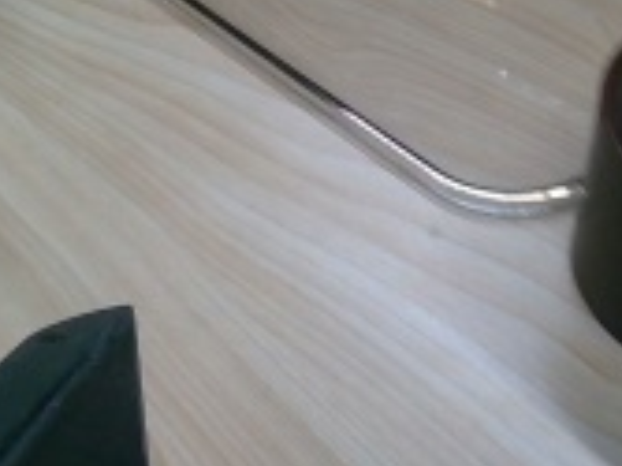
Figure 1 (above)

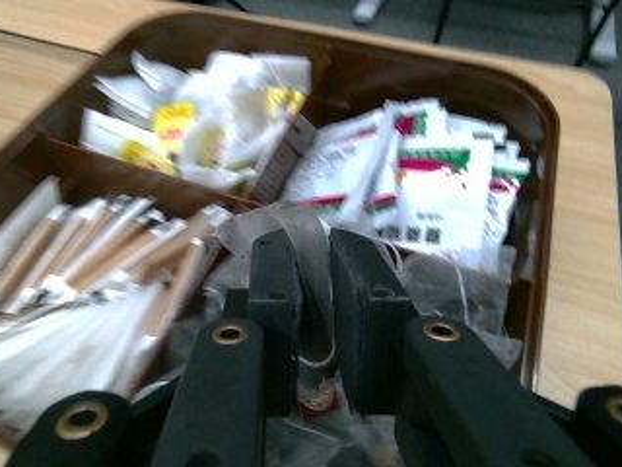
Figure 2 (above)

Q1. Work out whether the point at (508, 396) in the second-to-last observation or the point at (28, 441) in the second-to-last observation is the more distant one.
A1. The point at (508, 396) in the second-to-last observation.

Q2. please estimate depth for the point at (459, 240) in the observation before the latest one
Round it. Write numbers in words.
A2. Twenty-five centimetres.

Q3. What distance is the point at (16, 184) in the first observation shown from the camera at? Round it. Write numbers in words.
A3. Twenty-nine centimetres.

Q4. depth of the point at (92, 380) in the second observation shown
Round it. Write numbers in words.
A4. Fifteen centimetres.

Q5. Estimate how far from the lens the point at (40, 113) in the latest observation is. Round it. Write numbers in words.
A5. Twenty-one centimetres.

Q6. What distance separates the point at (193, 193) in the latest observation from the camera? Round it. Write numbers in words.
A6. Twenty centimetres.

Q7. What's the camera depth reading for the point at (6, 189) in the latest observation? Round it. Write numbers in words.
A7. Twenty centimetres.

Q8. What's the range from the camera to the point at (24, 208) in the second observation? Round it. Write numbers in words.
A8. Twenty centimetres.

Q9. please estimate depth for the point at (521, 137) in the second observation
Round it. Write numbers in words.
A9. Twenty-five centimetres.

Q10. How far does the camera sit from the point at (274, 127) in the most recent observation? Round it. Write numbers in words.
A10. Twenty-three centimetres.

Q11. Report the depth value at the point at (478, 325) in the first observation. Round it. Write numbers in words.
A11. Twenty-three centimetres.

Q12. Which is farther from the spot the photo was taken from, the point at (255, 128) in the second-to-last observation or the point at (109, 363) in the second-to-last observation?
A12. The point at (255, 128) in the second-to-last observation.

